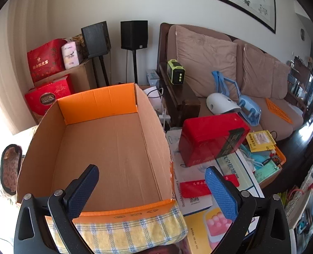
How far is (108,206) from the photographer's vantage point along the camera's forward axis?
18.1cm

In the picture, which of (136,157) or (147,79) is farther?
(147,79)

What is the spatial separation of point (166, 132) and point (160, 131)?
9.53 inches

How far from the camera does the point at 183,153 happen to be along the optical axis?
354 mm

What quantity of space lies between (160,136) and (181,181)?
0.178 meters

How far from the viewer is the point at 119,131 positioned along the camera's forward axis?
316 mm

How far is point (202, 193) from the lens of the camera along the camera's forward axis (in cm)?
27.6

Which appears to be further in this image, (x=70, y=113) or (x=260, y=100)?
(x=260, y=100)

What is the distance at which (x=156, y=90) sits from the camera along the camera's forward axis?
79.8 cm

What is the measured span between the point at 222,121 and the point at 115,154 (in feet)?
0.934

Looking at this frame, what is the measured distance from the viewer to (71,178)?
21.1 cm

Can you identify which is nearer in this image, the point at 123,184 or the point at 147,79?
the point at 123,184

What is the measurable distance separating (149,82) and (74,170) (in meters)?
0.787

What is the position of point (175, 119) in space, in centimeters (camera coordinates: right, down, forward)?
(7.8, -3.1, 52.4)

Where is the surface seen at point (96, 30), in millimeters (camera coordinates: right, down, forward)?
(-340, -565, 528)

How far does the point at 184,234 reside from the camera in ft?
0.511

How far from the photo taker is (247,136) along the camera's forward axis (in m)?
0.468
